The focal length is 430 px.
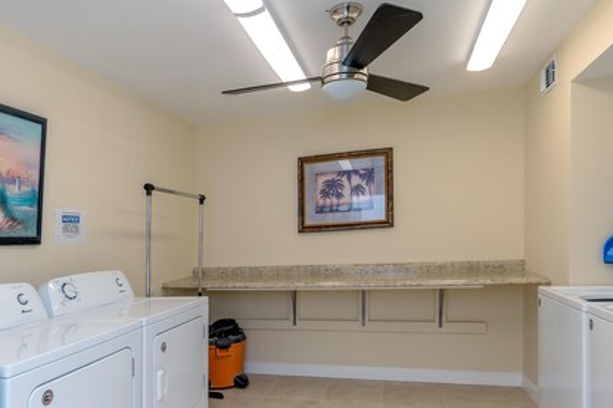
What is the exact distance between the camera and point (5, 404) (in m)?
1.16

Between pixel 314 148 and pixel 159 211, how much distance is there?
155 centimetres

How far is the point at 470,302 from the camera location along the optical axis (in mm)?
3847

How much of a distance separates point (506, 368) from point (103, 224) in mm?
3427

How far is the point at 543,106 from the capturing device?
11.0ft

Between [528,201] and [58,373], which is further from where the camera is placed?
[528,201]

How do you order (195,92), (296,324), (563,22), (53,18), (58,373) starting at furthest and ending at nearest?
(296,324) > (195,92) > (563,22) > (53,18) > (58,373)

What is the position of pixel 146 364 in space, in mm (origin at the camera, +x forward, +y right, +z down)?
(1911, -750, 753)

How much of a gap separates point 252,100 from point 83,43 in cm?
153

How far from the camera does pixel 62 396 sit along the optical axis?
138 cm

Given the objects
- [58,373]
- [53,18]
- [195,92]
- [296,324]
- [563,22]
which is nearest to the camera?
[58,373]

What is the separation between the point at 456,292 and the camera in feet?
12.7

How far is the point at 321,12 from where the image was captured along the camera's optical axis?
233cm

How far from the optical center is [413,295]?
392 centimetres

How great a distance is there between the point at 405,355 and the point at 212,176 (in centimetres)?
248

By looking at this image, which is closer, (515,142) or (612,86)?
(612,86)

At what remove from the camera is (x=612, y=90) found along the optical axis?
2.77m

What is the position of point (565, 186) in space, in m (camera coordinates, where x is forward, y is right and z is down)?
(2.85, 1.54, -0.10)

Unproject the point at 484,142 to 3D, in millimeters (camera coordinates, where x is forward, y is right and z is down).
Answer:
(3899, 1466, -510)

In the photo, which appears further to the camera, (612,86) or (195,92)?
(195,92)

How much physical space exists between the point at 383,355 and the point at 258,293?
4.17 feet

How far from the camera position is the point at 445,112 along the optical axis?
397cm

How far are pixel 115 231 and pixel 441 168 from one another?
276 cm
